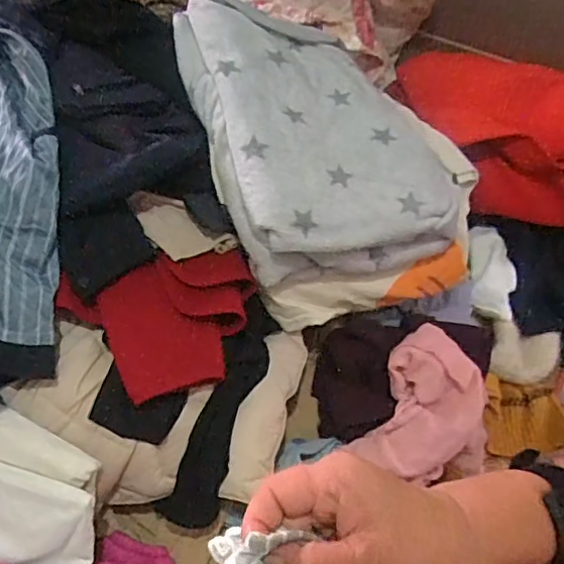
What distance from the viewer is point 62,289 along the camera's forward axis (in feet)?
2.421

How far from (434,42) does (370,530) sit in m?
1.057

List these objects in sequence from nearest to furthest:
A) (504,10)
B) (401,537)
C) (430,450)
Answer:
(401,537) < (430,450) < (504,10)

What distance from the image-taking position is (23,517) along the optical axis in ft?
2.239

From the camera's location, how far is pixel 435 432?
0.781 meters

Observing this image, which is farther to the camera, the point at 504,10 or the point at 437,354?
the point at 504,10

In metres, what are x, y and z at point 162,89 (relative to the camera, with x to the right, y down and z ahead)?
(-0.184, -0.298, 0.866)

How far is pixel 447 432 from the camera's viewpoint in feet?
2.567

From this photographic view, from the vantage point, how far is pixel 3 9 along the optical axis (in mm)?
863

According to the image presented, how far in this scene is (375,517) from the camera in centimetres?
28.5

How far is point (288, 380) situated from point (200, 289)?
0.591ft

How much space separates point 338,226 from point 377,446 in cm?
29.2

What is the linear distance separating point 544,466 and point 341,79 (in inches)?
27.83

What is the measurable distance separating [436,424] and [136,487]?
41.5cm

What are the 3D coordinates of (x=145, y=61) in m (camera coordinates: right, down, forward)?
(-0.213, -0.346, 0.874)

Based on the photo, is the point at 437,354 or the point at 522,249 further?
the point at 522,249

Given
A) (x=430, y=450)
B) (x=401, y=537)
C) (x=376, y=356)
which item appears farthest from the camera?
(x=376, y=356)

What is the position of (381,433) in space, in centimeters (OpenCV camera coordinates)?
(13.1, 20.1, 77.7)

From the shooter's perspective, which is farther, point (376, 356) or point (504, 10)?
point (504, 10)

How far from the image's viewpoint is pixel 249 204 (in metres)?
0.742

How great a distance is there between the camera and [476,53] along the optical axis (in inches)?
43.65

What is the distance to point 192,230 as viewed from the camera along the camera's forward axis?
83.0cm

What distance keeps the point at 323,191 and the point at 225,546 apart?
53.9 cm
